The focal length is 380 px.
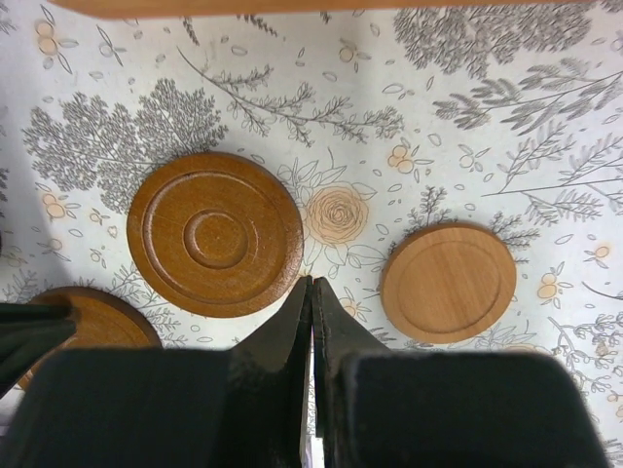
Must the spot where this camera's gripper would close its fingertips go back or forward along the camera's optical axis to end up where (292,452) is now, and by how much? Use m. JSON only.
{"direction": "back", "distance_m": 0.079}

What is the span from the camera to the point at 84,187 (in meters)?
0.234

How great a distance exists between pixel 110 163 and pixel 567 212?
0.939 feet

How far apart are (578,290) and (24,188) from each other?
1.216 ft

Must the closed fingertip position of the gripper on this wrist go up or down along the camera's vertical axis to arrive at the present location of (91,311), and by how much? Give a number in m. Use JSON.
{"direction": "down", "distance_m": 0.030}

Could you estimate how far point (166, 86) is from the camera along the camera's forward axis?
21.3 centimetres

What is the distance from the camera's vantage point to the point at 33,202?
0.237 metres

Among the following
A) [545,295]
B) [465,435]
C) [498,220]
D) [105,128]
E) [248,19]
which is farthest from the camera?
[545,295]

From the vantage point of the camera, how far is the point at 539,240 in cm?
24.8

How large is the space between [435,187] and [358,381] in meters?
0.219

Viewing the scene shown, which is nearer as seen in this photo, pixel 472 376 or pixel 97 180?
pixel 472 376

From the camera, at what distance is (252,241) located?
0.239 metres

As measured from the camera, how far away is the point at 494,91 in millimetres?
214

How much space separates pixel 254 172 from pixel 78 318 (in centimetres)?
16.0

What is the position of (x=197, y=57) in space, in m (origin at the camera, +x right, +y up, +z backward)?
(-0.065, 0.099, -0.207)

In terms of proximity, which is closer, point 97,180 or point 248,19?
point 248,19

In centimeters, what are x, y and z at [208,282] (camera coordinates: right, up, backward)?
(-6.9, -2.8, -24.7)

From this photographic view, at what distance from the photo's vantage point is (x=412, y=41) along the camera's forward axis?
20.5 cm

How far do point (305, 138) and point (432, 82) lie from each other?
3.08 inches

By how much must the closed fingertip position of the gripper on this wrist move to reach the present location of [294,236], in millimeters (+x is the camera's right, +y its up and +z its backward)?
(-12, 20, -87)

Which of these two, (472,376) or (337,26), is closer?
(472,376)

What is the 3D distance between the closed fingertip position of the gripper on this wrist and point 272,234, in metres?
0.094

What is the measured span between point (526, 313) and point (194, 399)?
0.950 feet

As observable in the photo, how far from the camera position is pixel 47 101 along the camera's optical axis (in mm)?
215

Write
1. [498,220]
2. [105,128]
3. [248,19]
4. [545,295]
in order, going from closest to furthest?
[248,19]
[105,128]
[498,220]
[545,295]

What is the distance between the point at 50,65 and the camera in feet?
0.684

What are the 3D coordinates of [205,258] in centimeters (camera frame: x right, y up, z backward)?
(-6.9, -1.3, -24.3)
